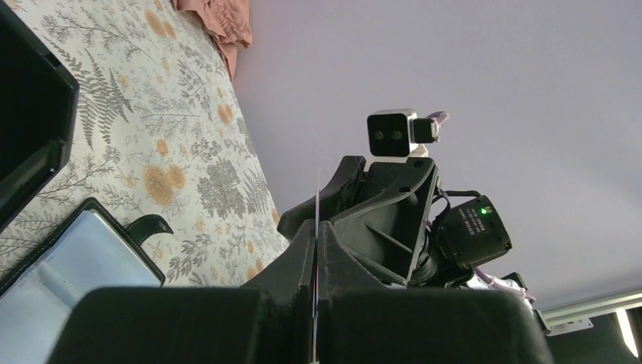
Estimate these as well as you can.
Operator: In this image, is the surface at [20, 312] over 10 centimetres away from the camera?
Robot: Yep.
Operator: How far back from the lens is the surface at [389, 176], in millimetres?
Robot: 274 millimetres.
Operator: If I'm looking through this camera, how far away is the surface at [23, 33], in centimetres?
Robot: Looks like 16.7 centimetres.
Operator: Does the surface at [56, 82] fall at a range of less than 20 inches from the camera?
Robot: Yep.
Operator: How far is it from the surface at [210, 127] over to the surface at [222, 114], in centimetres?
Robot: My estimate is 8.4 centimetres.
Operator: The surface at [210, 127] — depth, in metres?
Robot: The depth is 0.531 metres.
